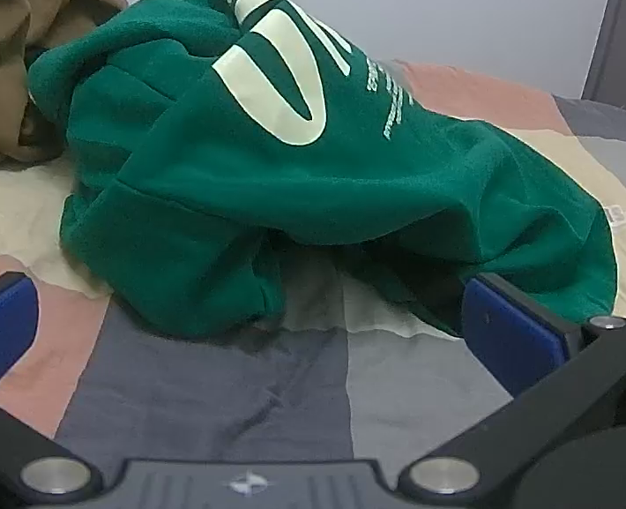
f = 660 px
Operator: Depth of the point at x=536, y=81 from the viewer, in inches? Just the number.
Robot: 80.8
Operator: Does the point at x=563, y=419 lie farther from the camera than the point at x=167, y=410?
Robot: No.
Operator: How far is the point at x=208, y=73 from me, looking through this camera, in inches? Just the number.
Robot: 14.8
Operator: Along the viewing direction, how far away is the point at x=460, y=50, in inches? Just the number.
Robot: 77.0
Operator: The point at x=521, y=256 is how far from the camera, in inches? Just the number.
Robot: 18.5
Operator: What distance separates the point at x=167, y=410 from the point at x=208, y=73, in inches? Just the number.
Robot: 7.7
Operator: Say how far the point at x=525, y=227 is from the point at x=563, y=419. (Unit: inches) Just the number.
Robot: 16.6
